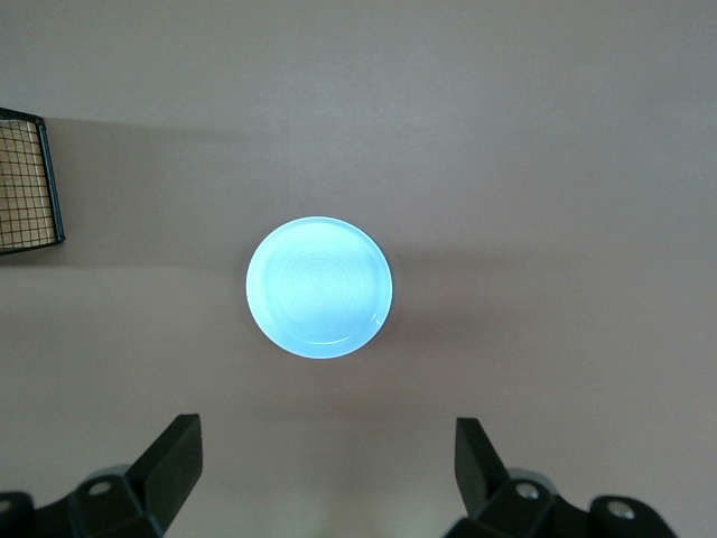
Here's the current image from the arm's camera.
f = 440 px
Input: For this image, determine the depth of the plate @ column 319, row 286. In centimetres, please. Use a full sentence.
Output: The plate @ column 319, row 286 has a depth from the camera of 56.7 cm.
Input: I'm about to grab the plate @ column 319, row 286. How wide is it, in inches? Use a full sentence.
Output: Measured across, the plate @ column 319, row 286 comes to 7.3 in.
